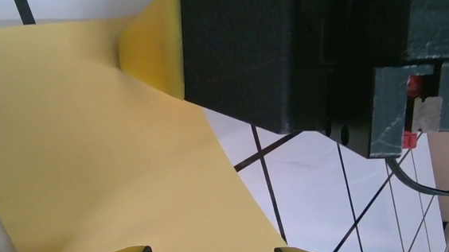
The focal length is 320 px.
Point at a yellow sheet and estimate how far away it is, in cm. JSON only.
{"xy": [95, 164], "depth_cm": 11.7}
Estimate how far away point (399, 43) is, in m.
0.072
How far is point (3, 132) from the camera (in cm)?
9.7
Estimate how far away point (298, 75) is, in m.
0.094
